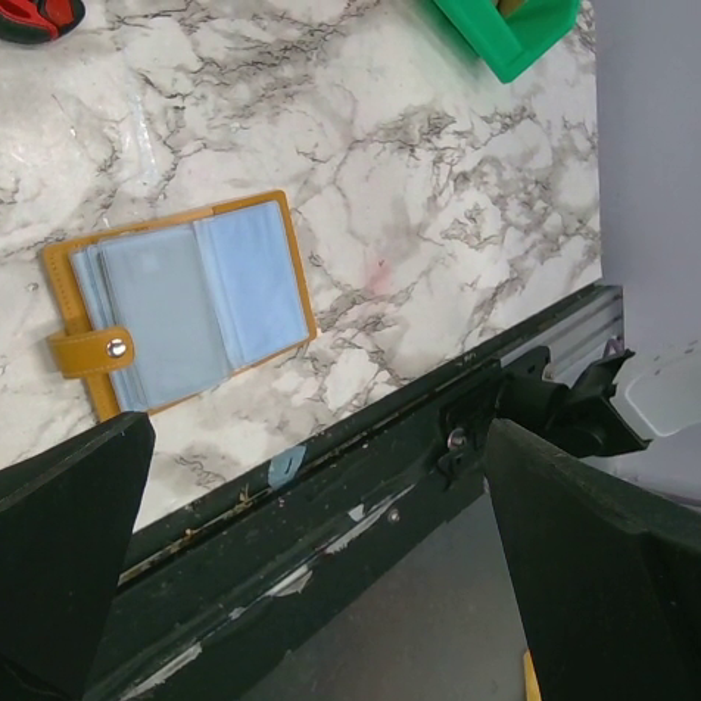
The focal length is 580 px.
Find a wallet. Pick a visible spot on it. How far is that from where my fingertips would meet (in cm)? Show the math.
Where the fingertips would meet: pixel (311, 433), depth ≈ 14.9 cm
Wallet: pixel (174, 302), depth ≈ 32.2 cm
Forward = object depth - fingertip depth = 32.2 - 14.9 = 17.3 cm
Right of the fingertips ≈ -8.4 cm
Down from the fingertips ≈ -5.1 cm
Distance = √(forward² + right² + down²) = √(17.3² + (-8.4)² + (-5.1)²) = 19.9 cm
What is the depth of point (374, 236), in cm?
44.7
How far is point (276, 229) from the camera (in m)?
0.369
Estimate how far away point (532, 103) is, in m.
0.583
